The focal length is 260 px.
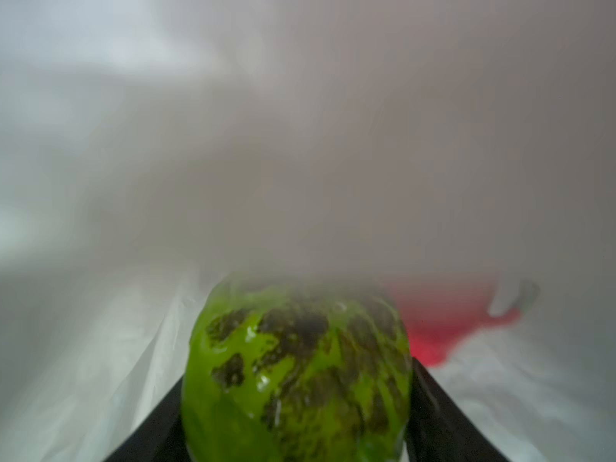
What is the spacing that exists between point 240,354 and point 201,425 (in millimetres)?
20

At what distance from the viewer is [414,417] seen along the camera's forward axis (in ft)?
0.221

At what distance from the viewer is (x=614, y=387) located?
14.3 centimetres

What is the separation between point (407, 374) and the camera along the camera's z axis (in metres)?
0.073

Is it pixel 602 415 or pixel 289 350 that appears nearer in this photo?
pixel 289 350

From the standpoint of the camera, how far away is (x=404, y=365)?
0.073 metres

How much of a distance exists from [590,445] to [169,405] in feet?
0.710

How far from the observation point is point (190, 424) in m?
0.063

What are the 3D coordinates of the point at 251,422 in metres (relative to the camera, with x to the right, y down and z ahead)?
(-0.012, 0.038, 0.055)

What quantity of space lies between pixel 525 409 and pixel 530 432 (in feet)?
0.038

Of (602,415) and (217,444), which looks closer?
(217,444)

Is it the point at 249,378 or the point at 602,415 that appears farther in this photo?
the point at 602,415

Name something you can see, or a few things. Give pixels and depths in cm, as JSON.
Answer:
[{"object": "green fruit", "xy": [292, 360], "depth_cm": 5.8}]

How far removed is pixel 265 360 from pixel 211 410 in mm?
17

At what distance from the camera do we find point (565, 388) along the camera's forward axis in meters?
0.151

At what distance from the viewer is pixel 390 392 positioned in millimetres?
68

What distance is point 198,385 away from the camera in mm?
61

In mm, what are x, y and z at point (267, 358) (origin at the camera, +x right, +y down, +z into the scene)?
(-9, 26, 58)
